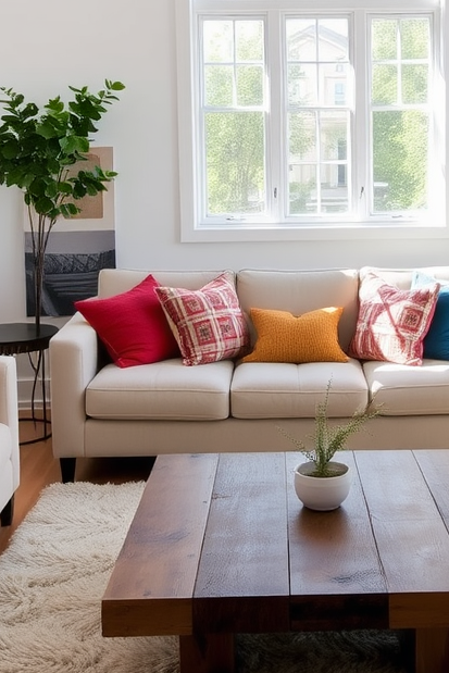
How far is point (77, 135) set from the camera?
203 inches

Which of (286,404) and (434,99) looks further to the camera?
(434,99)

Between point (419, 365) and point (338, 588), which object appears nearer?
point (338, 588)

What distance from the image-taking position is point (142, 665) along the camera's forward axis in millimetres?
2939

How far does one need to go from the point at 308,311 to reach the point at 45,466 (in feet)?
4.49

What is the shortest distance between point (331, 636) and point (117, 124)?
3.25 metres

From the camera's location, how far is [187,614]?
101 inches

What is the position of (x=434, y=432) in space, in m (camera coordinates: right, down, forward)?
(0.86, 0.39, 4.31)

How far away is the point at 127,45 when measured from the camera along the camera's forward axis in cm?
544

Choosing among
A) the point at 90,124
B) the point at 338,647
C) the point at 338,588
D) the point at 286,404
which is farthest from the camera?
the point at 90,124

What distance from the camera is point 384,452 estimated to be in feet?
11.6

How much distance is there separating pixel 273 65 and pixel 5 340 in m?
2.02

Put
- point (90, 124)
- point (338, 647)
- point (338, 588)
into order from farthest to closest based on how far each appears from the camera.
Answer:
point (90, 124) → point (338, 647) → point (338, 588)

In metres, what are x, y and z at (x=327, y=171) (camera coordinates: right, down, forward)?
(0.56, -0.90, 5.57)

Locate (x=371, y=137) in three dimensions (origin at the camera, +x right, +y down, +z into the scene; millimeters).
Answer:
(794, -1076, 5511)

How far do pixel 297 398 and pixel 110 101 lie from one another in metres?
2.04

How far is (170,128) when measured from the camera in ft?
18.1

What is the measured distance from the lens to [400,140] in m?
5.51

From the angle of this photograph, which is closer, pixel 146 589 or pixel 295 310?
pixel 146 589

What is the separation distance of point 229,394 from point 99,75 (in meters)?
2.09

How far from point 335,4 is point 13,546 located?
3.25m

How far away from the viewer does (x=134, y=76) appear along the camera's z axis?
17.9 ft

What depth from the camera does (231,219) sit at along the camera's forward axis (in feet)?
18.6
